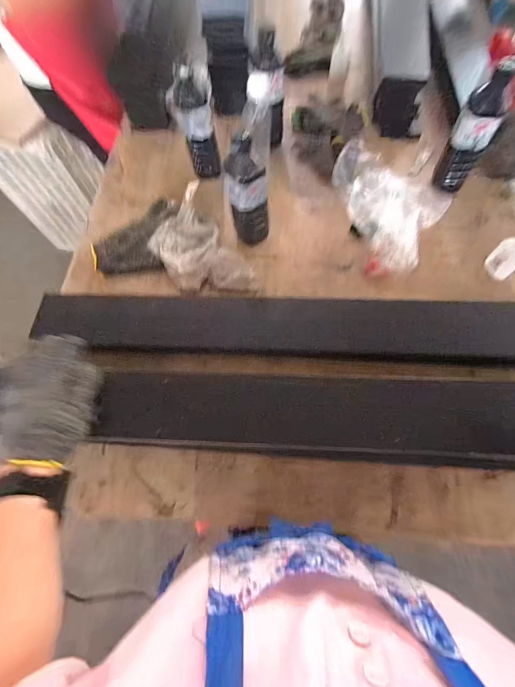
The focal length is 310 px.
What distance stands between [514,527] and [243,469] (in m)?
0.371

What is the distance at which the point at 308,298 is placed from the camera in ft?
1.808

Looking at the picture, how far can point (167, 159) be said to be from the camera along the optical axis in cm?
72.8

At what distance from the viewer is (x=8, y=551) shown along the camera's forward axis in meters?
0.293

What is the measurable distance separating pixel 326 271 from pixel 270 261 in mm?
108

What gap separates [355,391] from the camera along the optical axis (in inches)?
21.37

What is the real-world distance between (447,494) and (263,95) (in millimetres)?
690

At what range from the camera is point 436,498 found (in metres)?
0.426

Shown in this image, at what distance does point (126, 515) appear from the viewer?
0.448m

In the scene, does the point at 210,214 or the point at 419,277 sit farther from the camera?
the point at 210,214

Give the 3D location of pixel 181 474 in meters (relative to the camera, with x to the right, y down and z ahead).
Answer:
(-0.111, 0.193, 0.469)

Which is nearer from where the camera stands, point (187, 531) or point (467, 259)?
point (187, 531)

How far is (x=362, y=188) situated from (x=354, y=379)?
34.8 centimetres

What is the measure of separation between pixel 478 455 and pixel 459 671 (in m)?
0.350

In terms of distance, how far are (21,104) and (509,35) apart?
1.554 meters

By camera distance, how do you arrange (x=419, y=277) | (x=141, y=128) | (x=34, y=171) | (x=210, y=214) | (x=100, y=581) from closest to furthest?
(x=100, y=581) → (x=419, y=277) → (x=210, y=214) → (x=141, y=128) → (x=34, y=171)

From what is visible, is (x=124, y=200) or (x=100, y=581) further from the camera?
(x=124, y=200)

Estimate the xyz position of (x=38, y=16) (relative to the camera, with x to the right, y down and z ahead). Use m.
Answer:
(-0.500, -0.749, 0.724)

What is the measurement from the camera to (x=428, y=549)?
40.3 centimetres

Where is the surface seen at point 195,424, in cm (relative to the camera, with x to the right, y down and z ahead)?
(-9.5, 12.4, 48.8)

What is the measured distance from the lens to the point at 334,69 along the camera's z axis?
0.774m

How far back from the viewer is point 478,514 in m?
0.421

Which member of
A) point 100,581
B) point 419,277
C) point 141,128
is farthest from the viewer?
point 141,128
